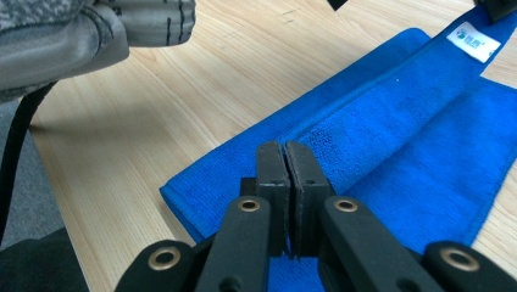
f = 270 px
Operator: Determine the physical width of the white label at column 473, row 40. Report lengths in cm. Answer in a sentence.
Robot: To grasp the white label at column 473, row 40, the gripper must open about 2.0 centimetres.
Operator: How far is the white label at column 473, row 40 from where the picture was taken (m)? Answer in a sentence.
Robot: Relative to the camera, the white label at column 473, row 40 sits at a depth of 0.212 metres.
